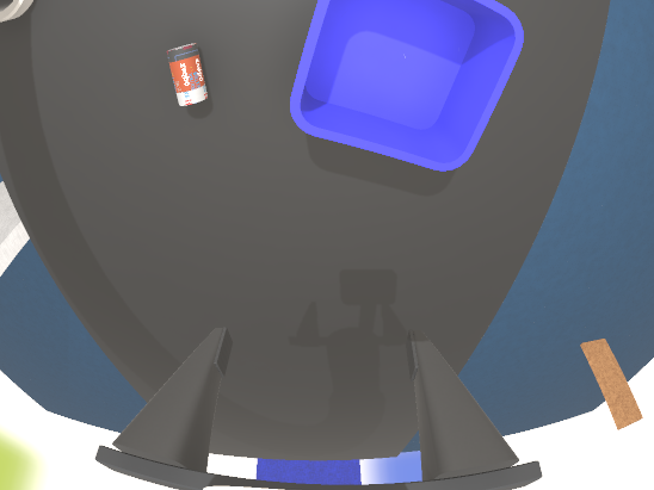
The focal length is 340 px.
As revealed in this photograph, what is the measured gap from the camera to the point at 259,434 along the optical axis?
2.656ft

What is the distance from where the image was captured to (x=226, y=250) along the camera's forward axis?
0.383 m

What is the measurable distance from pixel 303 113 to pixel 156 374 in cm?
61.8

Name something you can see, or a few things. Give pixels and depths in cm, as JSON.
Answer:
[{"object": "bin", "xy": [403, 61], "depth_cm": 24.8}, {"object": "battery", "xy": [187, 74], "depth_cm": 23.1}]

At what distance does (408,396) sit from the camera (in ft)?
2.138

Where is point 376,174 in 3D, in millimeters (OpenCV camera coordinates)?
(48, -69, 322)

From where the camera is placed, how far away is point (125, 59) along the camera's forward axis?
236 mm

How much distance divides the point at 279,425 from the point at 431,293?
560 millimetres

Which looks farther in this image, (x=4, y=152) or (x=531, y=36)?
(x=4, y=152)

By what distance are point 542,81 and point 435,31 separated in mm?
122

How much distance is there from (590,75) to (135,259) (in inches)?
22.58

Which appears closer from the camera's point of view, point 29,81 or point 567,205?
point 29,81

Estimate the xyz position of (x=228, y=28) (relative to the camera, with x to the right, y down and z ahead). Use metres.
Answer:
(-0.082, -0.178, 0.229)

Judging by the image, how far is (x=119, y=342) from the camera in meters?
0.524

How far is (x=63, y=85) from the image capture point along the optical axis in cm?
24.1

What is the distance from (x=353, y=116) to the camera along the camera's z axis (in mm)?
262

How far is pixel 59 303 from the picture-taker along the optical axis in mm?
1794

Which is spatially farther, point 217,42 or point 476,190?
point 476,190
